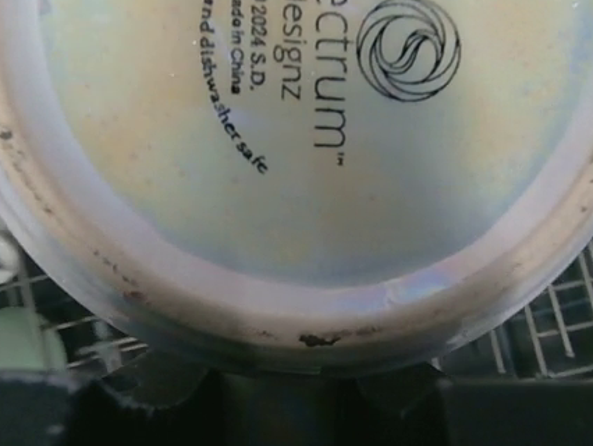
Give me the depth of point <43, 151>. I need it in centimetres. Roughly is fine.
7 cm
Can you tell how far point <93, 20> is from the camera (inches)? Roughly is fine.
3 in
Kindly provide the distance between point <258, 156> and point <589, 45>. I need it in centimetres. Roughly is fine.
4 cm
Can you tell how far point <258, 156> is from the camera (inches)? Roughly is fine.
3 in
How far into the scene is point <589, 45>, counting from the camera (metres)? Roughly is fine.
0.07 m
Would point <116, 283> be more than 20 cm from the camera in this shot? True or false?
False
